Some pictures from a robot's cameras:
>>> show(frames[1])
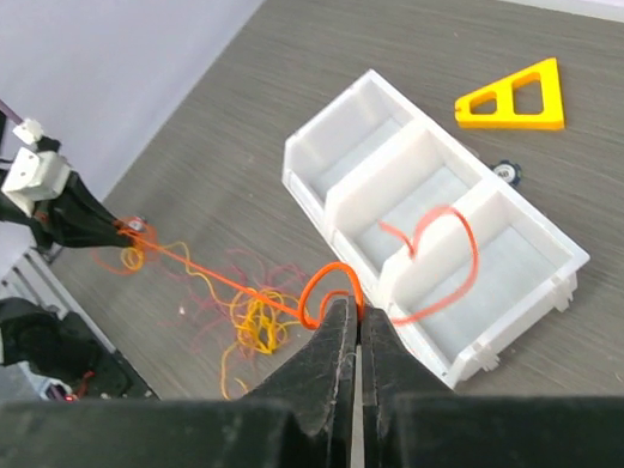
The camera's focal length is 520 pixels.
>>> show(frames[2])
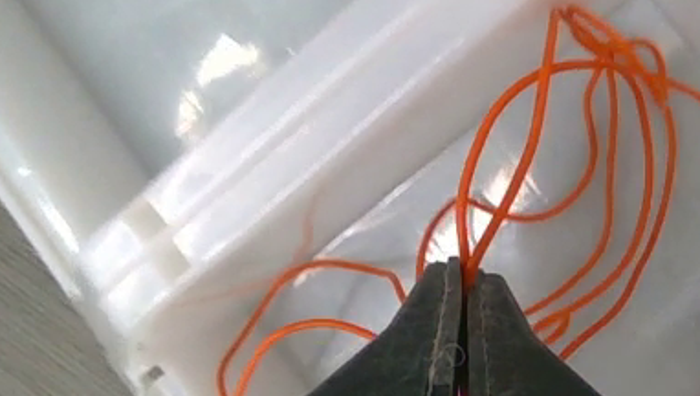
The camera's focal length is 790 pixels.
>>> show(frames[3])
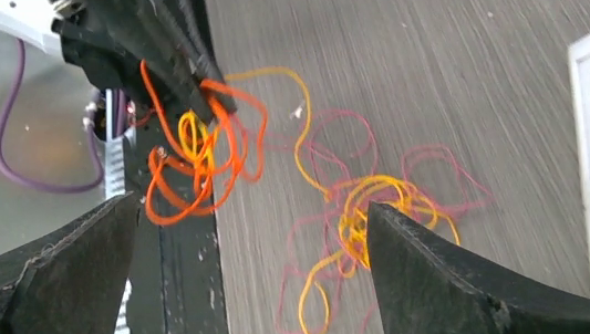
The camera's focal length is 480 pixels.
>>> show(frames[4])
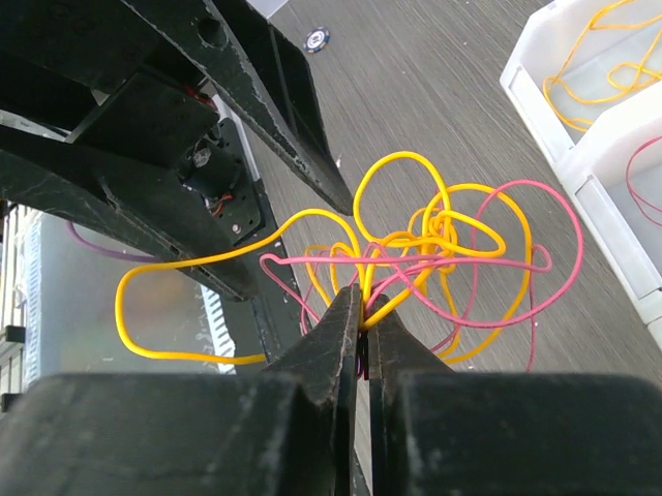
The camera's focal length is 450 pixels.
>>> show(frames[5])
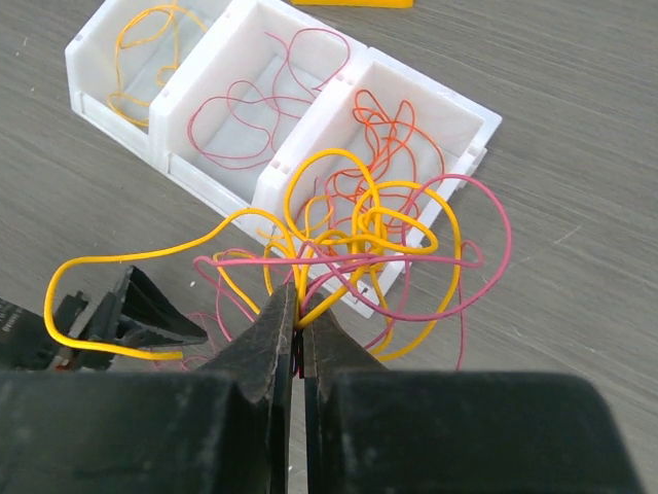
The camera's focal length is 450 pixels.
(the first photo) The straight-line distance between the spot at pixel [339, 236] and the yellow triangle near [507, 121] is 239 mm.
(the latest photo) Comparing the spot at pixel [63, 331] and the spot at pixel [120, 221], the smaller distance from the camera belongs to the spot at pixel [63, 331].
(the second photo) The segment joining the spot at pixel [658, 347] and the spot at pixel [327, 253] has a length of 96 mm.
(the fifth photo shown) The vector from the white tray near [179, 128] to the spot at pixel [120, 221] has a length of 123 mm.
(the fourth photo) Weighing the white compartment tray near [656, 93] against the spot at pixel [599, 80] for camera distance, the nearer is the white compartment tray near [656, 93].
